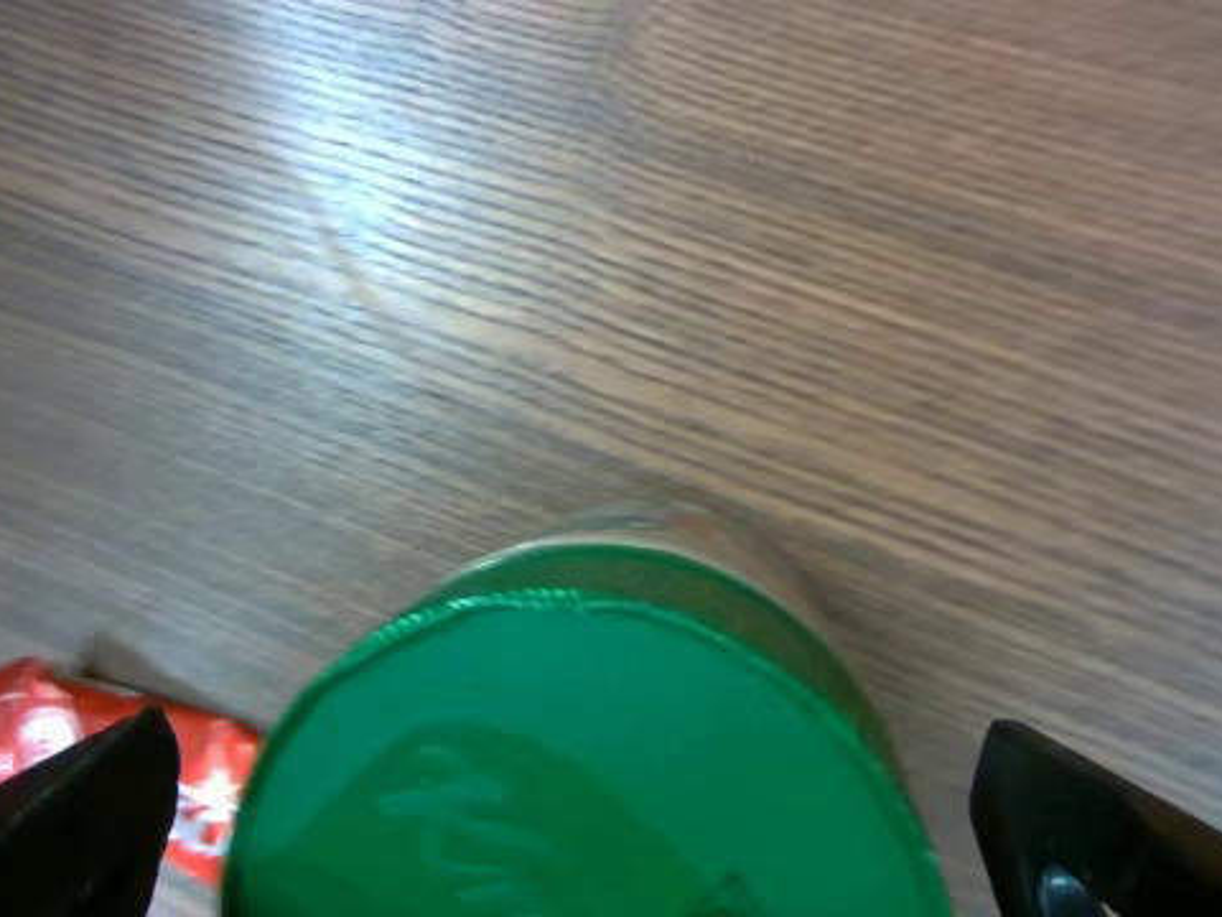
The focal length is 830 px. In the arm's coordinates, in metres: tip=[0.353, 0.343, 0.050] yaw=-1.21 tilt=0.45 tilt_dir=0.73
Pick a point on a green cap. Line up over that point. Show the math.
Green cap: at (551, 755)
Going straight down, the gripper lands at: (573, 759)
Gap right in the picture: about 0.001 m
Gap up in the picture: about 0.009 m
Picture right, in the arm's axes = (cos(yaw), sin(yaw)) = (cos(-1.21), sin(-1.21)) = (0.353, -0.936)
Picture up, in the arm's axes = (-sin(yaw), cos(yaw)) = (0.936, 0.353)
Move = gap right * picture right + gap up * picture up = 0.001 * (0.353, -0.936) + 0.009 * (0.936, 0.353) = (0.009, 0.002) m
Goal = tip + move = (0.353, 0.343) + (0.009, 0.002) = (0.362, 0.345) m
Distance to move = sqrt(0.009^2 + 0.002^2) = 0.009 m
Already lined up (within 0.02 m)? 0.009 < 0.02, so yes
